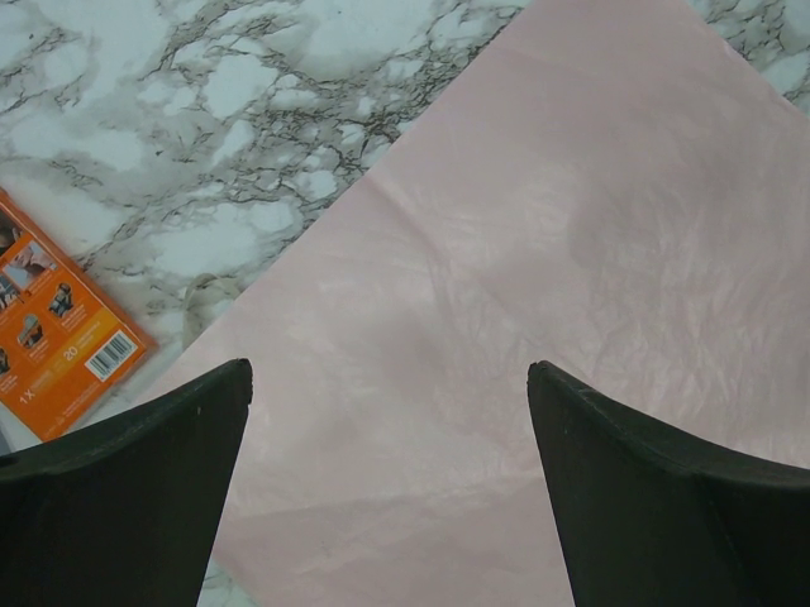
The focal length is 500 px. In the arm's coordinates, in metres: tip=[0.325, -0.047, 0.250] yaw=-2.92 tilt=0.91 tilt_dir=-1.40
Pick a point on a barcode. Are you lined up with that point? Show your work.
Barcode: pixel (119, 348)
Spot straight below the gripper: (383, 343)
Error right in the image ≈ -0.187 m
Error up in the image ≈ -0.001 m
Image right, in the arm's axes = (cos(yaw), sin(yaw)) = (cos(-2.92), sin(-2.92)) = (-0.976, -0.220)
Image up, in the arm's axes = (-sin(yaw), cos(yaw)) = (0.220, -0.976)
Move = error right × image right + error up × image up = -0.187 × (-0.976, -0.220) + (-0.001) × (0.220, -0.976) = (0.182, 0.042) m
Goal = tip + move = (0.325, -0.047) + (0.182, 0.042) = (0.507, -0.005) m
Distance to move = √(0.182² + 0.042²) = 0.187 m
Lined up (within 0.02 m)? 0.187 ≥ 0.02, so no
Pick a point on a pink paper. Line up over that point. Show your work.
Pink paper: pixel (595, 211)
Spot straight below the gripper: (383, 343)
Error right in the image ≈ 0.165 m
Error up in the image ≈ 0.101 m
Image right, in the arm's axes = (cos(yaw), sin(yaw)) = (cos(-2.92), sin(-2.92)) = (-0.976, -0.220)
Image up, in the arm's axes = (-sin(yaw), cos(yaw)) = (0.220, -0.976)
Move = error right × image right + error up × image up = 0.165 × (-0.976, -0.220) + 0.101 × (0.220, -0.976) = (-0.139, -0.135) m
Goal = tip + move = (0.325, -0.047) + (-0.139, -0.135) = (0.186, -0.182) m
Distance to move = √((-0.139)² + (-0.135)²) = 0.194 m
Lined up to begin with (within 0.02 m)? 0.194 ≥ 0.02, so no
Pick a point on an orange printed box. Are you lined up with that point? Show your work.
Orange printed box: pixel (68, 342)
Spot straight below the gripper: (383, 343)
Error right in the image ≈ -0.222 m
Error up in the image ≈ 0.004 m
Image right, in the arm's axes = (cos(yaw), sin(yaw)) = (cos(-2.92), sin(-2.92)) = (-0.976, -0.220)
Image up, in the arm's axes = (-sin(yaw), cos(yaw)) = (0.220, -0.976)
Move = error right × image right + error up × image up = -0.222 × (-0.976, -0.220) + 0.004 × (0.220, -0.976) = (0.218, 0.045) m
Goal = tip + move = (0.325, -0.047) + (0.218, 0.045) = (0.543, -0.002) m
Distance to move = √(0.218² + 0.045²) = 0.223 m
Lined up (within 0.02 m)? 0.223 ≥ 0.02, so no
